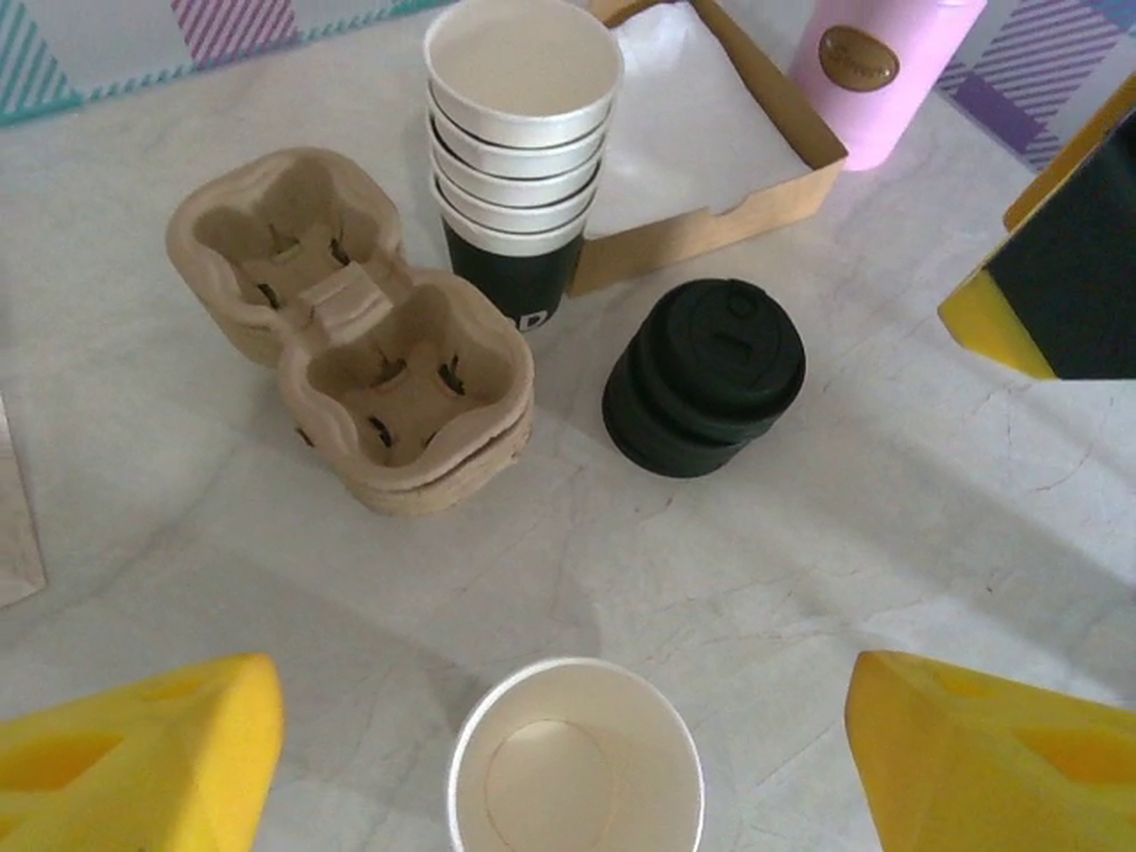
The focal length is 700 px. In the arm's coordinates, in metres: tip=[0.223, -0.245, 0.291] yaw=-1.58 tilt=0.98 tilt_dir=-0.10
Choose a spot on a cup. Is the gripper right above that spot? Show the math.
Cup: at (574, 755)
Where the gripper would land: (491, 790)
Offset right in the image: about 0.039 m
Offset up in the image: about 0.014 m
Image right, in the arm's axes = (cos(yaw), sin(yaw)) = (cos(-1.58), sin(-1.58)) = (-0.009, -1.000)
Image up, in the arm's axes = (-sin(yaw), cos(yaw)) = (1.000, -0.009)
Move = offset right * image right + offset up * image up = 0.039 * (-0.009, -1.000) + 0.014 * (1.000, -0.009) = (0.014, -0.039) m
New position = tip + move = (0.223, -0.245) + (0.014, -0.039) = (0.237, -0.284) m
Length of the move = sqrt(0.014^2 + (-0.039)^2) = 0.041 m
Lined up (within 0.02 m)? 0.041 >= 0.02, so no
